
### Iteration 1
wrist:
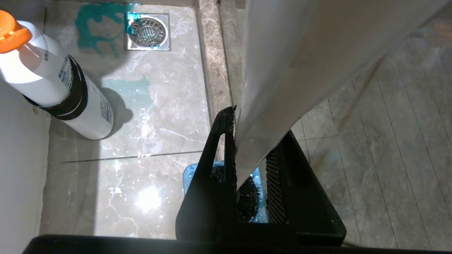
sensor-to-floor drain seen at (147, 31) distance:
524 millimeters
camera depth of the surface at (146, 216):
418 millimeters
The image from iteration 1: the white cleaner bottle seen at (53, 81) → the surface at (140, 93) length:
234 millimeters
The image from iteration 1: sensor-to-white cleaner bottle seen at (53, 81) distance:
246 millimeters

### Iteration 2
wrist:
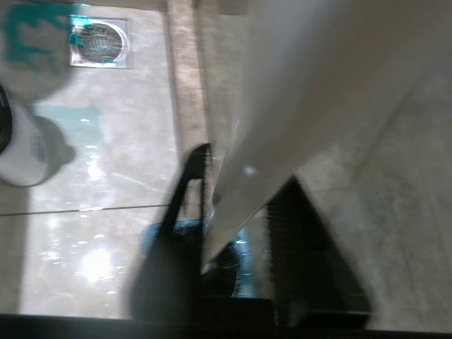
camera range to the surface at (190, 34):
506 millimeters
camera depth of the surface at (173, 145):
497 millimeters
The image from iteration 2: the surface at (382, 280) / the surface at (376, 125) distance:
285 millimeters
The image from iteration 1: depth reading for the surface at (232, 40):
505 millimeters

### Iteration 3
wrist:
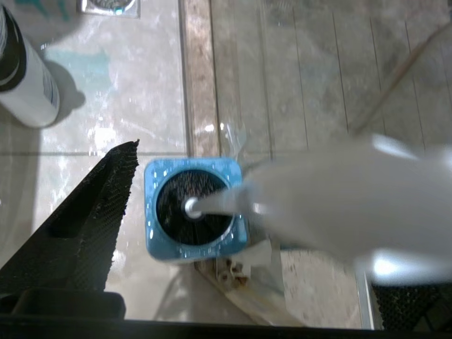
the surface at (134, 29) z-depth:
504 millimeters
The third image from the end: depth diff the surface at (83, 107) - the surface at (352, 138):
-217 millimeters

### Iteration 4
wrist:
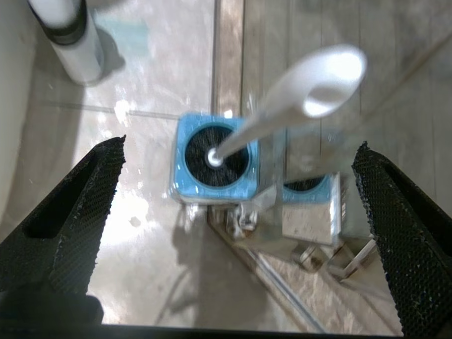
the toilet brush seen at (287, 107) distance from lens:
150 millimeters
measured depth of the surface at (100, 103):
526 millimeters
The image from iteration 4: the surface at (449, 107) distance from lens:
691 millimeters
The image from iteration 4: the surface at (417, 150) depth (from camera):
653 millimeters
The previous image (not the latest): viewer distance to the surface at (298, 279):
458 millimeters
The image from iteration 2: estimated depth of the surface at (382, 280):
499 millimeters
